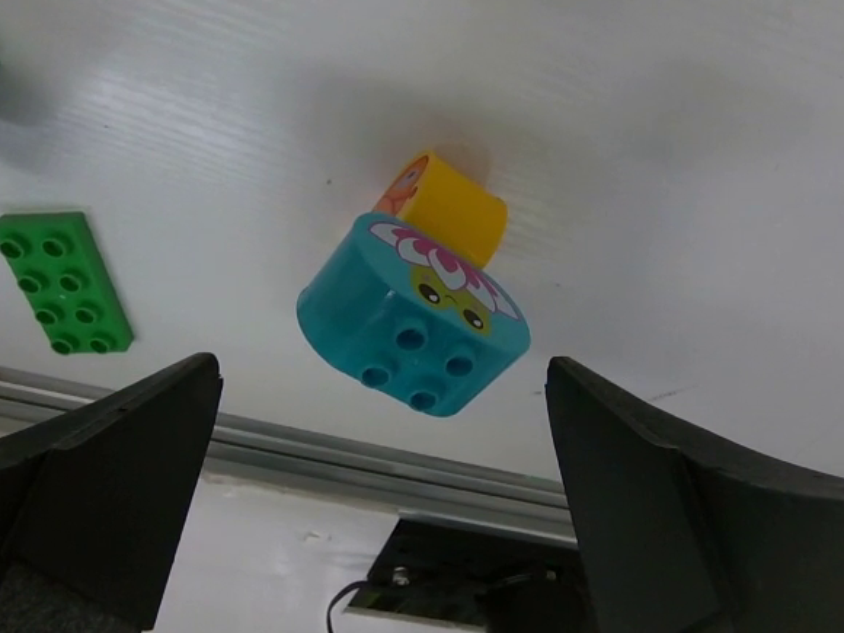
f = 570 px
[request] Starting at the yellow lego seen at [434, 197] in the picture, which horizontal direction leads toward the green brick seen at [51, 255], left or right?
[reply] left
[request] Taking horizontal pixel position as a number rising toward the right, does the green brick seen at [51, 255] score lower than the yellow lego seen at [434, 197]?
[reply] yes
